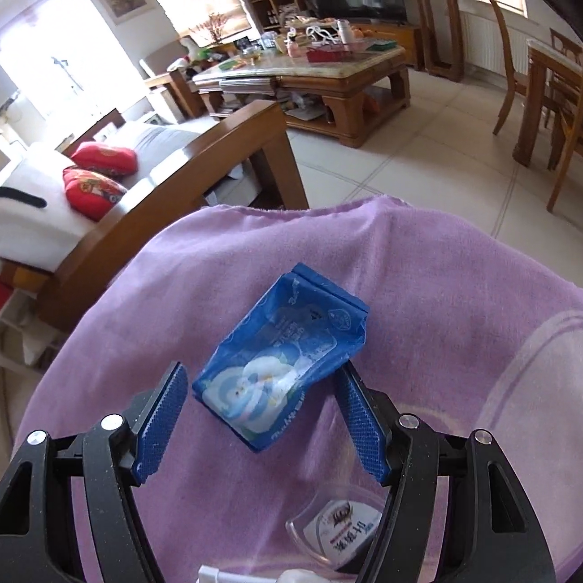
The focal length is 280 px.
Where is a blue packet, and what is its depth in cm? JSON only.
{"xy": [282, 359], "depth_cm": 11.5}
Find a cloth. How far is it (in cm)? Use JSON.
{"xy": [457, 292], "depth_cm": 10.9}
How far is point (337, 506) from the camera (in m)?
0.092
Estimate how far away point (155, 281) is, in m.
0.188
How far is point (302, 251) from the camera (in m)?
0.150
